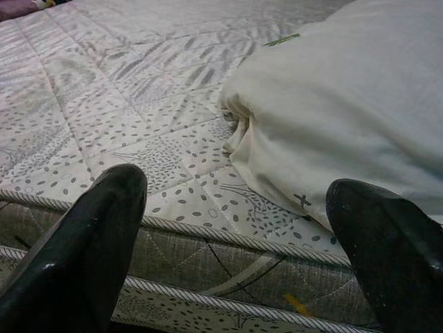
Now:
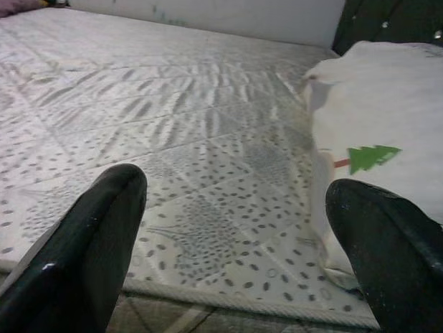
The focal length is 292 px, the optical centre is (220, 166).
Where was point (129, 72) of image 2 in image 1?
[190, 40]
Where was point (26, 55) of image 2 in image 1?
[99, 33]
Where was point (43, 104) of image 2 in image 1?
[119, 77]
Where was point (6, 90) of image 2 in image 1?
[88, 66]
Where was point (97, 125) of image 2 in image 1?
[167, 93]
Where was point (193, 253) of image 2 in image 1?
[263, 209]
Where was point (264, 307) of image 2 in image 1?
[331, 258]
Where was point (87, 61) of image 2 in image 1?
[151, 33]
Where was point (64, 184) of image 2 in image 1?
[145, 148]
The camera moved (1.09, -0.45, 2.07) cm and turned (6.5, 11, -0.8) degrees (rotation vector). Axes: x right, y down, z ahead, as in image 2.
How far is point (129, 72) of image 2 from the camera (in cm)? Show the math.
In image 1: (190, 40)
Lens distortion: small
Without the rotation = (190, 40) rotated by (-6.5, -11, 0.8) degrees = (136, 73)
Parallax in x = 136 - 129 = 7 px, too small to triangulate
Estimated depth: about 69.2 cm
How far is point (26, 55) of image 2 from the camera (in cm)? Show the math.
In image 1: (99, 33)
Lens distortion: small
Without the rotation = (99, 33) rotated by (-6.5, -11, 0.8) degrees = (36, 58)
Parallax in x = 36 - 26 = 10 px
Pixels from centre = 36 - 220 = -184 px
Depth = (focal length * move right - pixels from centre * move ahead) / parallax = (292 * 1.09 - (-184) * 2.07) / 10 = (318.28 - (-380.88)) / 10 = 699.16 / 10 = 69.9 cm
